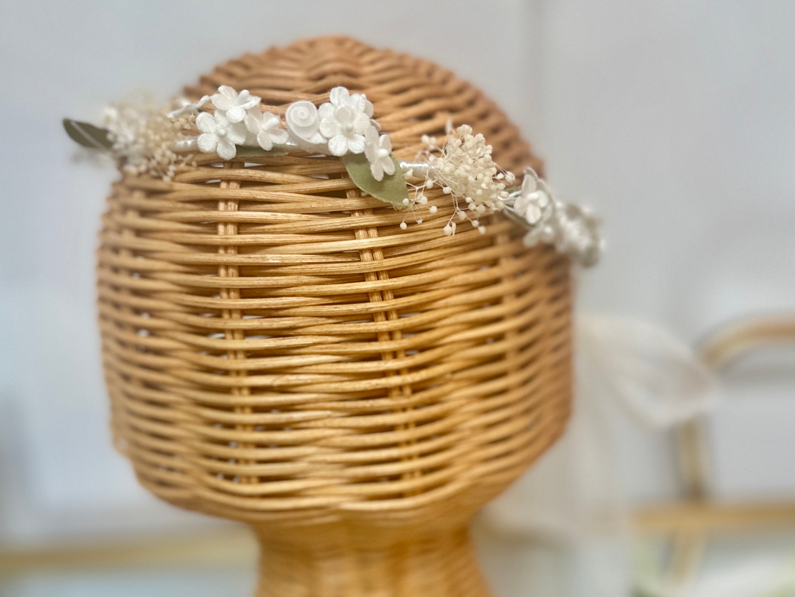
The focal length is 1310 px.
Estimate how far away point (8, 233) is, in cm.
63.8
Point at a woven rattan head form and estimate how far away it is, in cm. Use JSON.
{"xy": [329, 320], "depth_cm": 44.7}
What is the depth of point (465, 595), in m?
0.548
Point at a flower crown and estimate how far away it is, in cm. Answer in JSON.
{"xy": [357, 152], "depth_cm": 43.6}
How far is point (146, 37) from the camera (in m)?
0.583
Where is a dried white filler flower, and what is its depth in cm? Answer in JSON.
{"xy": [145, 137], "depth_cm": 45.5}
